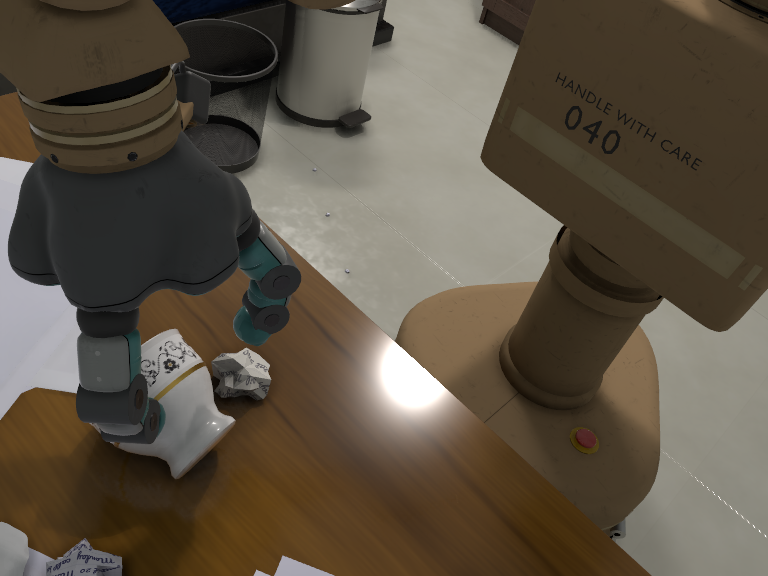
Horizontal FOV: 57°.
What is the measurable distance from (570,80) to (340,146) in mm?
1251

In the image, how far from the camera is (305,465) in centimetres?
44.9

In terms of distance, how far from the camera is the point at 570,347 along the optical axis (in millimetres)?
1050

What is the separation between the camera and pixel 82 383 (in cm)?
30.2

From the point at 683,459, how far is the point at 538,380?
54.2 cm

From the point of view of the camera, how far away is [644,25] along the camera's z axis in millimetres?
681

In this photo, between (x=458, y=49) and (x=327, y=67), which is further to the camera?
(x=458, y=49)

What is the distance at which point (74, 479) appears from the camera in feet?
1.357

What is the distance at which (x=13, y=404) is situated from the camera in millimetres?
438

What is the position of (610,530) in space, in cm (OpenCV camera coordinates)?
(37.2, 39.8, 116.7)

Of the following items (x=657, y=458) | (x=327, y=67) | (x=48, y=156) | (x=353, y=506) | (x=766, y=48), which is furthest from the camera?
(x=327, y=67)

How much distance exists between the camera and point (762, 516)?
4.601 ft

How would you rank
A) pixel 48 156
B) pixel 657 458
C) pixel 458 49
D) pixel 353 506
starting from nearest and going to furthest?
1. pixel 48 156
2. pixel 353 506
3. pixel 657 458
4. pixel 458 49

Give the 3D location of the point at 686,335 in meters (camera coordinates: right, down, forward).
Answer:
(0.731, 0.115, 1.716)

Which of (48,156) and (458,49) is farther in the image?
(458,49)

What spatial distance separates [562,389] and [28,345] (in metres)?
0.839

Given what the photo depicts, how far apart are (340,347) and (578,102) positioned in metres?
0.422

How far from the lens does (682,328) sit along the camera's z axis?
1730 mm

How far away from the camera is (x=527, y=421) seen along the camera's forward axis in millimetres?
1121

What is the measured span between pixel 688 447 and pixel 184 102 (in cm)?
139.7

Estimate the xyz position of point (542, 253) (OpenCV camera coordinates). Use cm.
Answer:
(40.6, -8.8, 181.8)

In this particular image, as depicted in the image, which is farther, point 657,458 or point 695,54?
point 657,458

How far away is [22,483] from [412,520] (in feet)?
0.750
